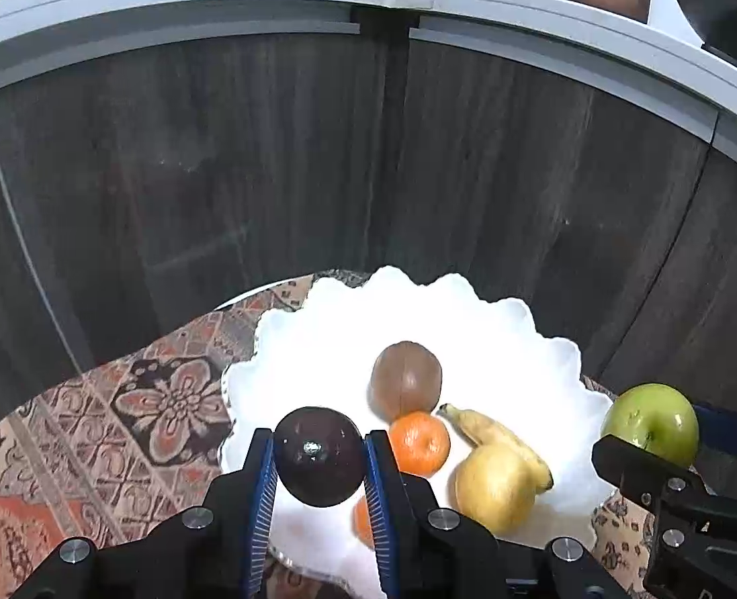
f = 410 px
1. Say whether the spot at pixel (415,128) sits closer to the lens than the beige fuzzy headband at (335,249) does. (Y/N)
Not in view.
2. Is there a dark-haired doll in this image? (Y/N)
N.
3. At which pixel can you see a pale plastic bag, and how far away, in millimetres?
Pale plastic bag not found.
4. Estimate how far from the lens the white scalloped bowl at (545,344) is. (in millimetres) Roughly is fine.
334mm.
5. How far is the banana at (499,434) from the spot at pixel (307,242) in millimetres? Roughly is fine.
365mm.
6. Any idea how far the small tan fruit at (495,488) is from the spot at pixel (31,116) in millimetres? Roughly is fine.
434mm.
